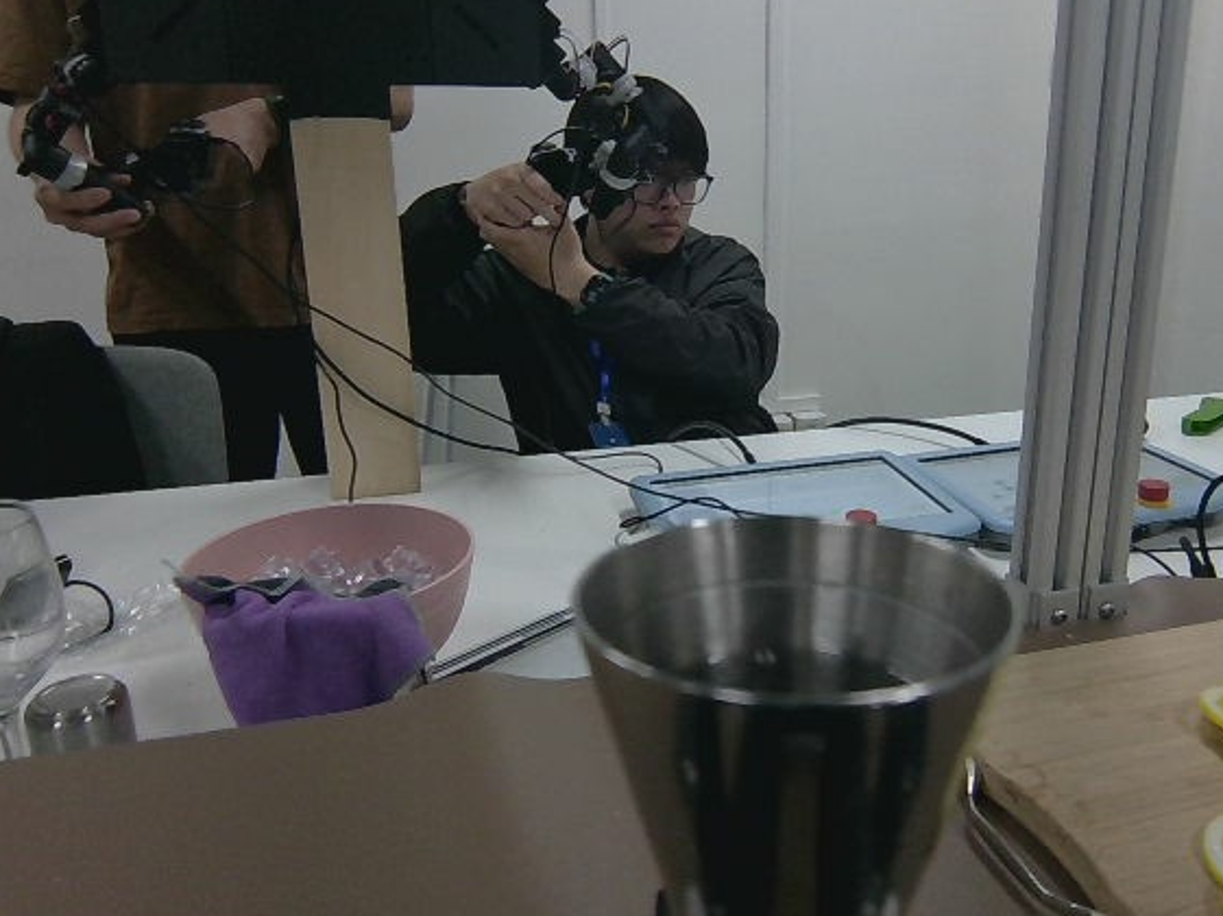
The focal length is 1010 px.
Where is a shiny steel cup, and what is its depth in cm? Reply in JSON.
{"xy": [792, 670], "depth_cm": 12.8}
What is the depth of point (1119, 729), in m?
0.467
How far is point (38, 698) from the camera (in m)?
0.611
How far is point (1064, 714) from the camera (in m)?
0.478
